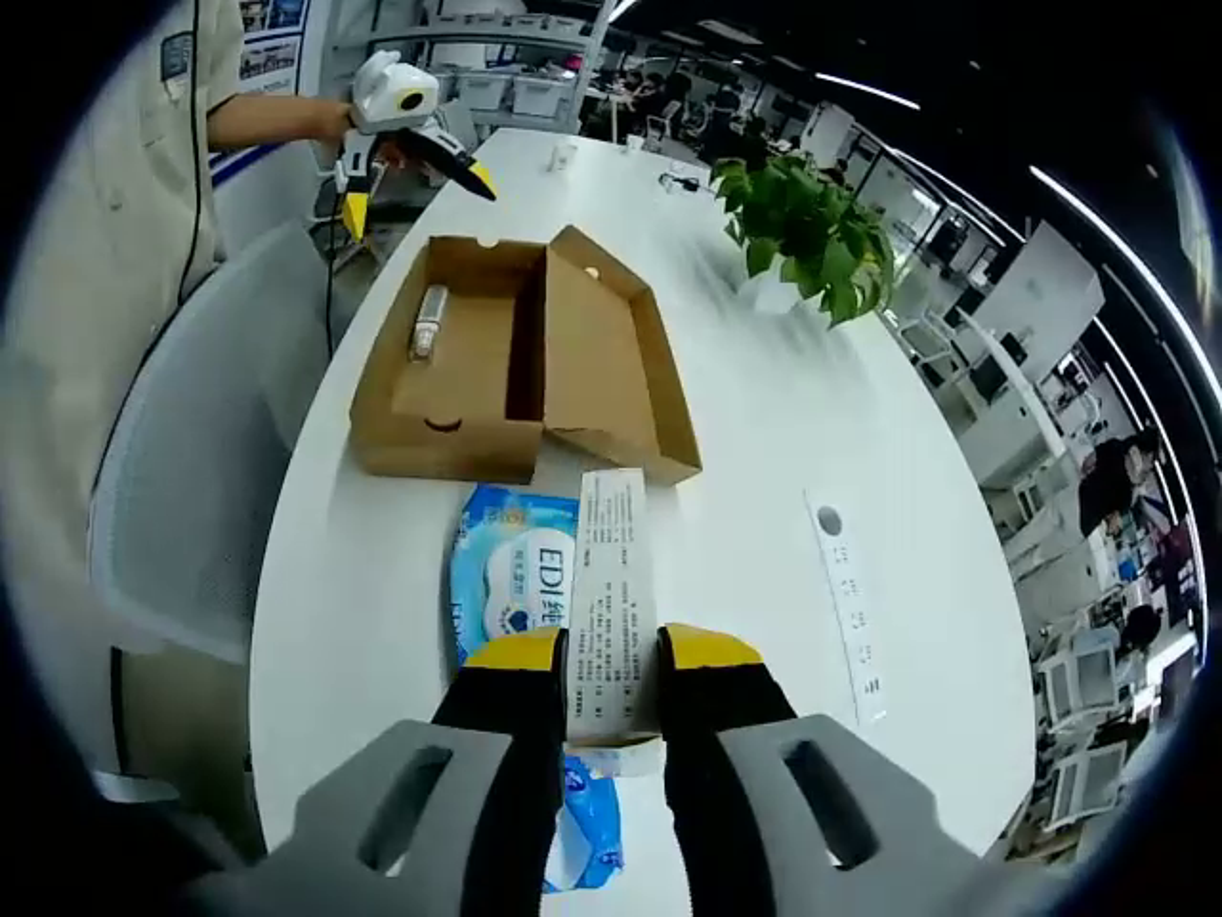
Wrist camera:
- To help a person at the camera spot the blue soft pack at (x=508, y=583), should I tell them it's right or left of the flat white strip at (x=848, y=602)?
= left
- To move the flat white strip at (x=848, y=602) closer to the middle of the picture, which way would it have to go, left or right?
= left
